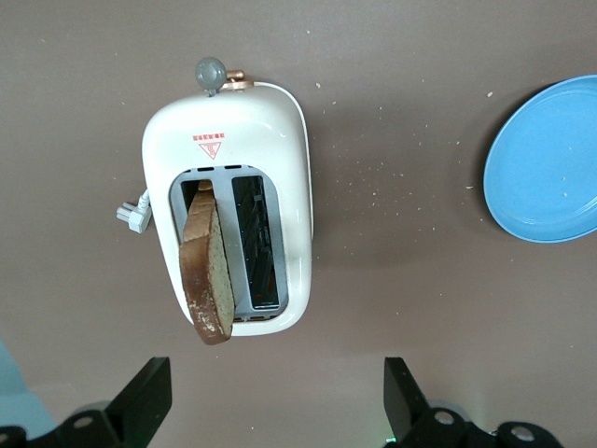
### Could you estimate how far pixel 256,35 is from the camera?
388 millimetres

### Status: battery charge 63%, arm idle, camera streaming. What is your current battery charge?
My battery charge is 63%.

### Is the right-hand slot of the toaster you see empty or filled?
Empty

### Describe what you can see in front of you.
I'm looking down at a brownish-grey surface scattered with crumbs. A white toaster with a slice of bread in it sits left of centre, and a blue plate is partly visible on the right. Two black gripper fingers show at the bottom of the view, and there is a light blue shape in the lower left corner.

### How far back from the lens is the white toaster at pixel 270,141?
275 millimetres

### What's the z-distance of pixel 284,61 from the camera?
398 millimetres

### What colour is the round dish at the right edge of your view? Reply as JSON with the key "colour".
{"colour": "blue"}

